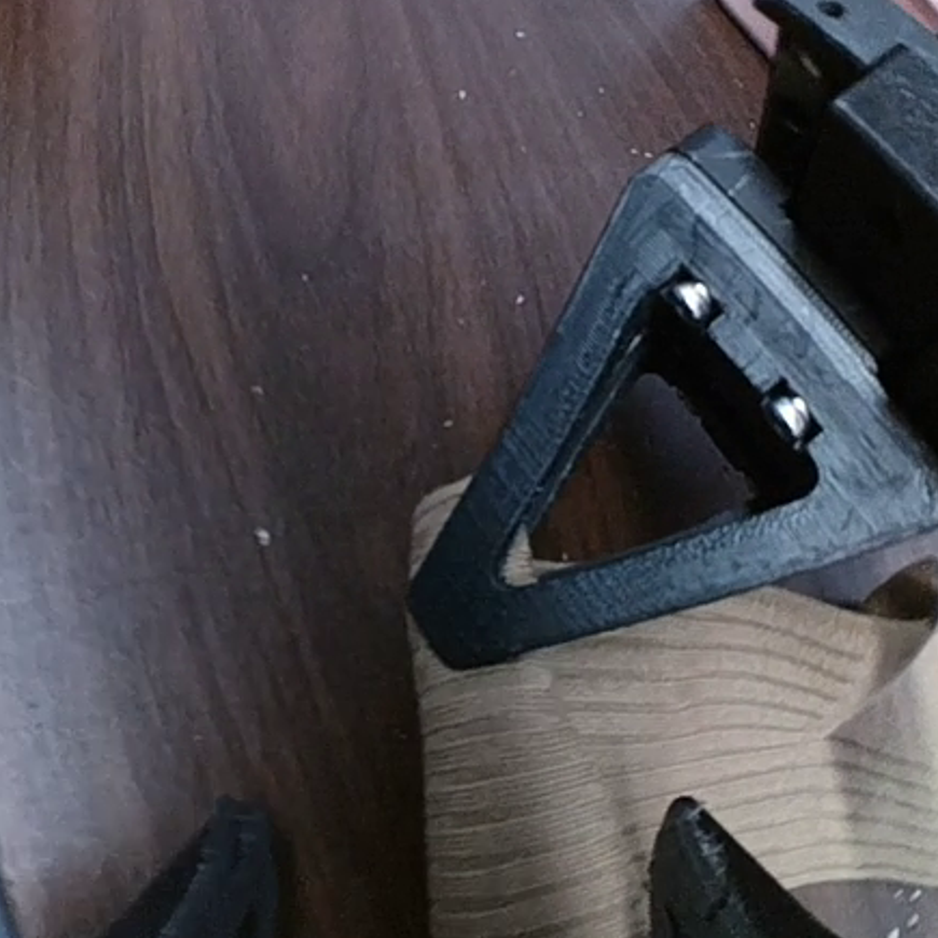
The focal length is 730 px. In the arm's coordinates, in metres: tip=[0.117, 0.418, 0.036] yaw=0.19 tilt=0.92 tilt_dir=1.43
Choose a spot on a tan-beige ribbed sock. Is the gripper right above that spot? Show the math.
Tan-beige ribbed sock: at (775, 706)
Going straight down, the gripper lands at: (402, 827)
Gap right in the image: about 0.085 m
Gap up in the image: about 0.020 m
Image right, in the arm's axes = (cos(yaw), sin(yaw)) = (cos(0.19), sin(0.19)) = (0.982, 0.189)
Image up, in the arm's axes = (-sin(yaw), cos(yaw)) = (-0.189, 0.982)
Move = gap right * image right + gap up * image up = 0.085 * (0.982, 0.189) + 0.020 * (-0.189, 0.982) = (0.080, 0.036) m
New position = tip + move = (0.117, 0.418) + (0.080, 0.036) = (0.197, 0.454) m
Distance to move = sqrt(0.080^2 + 0.036^2) = 0.088 m
Lined up (within 0.02 m)? 0.088 >= 0.02, so no
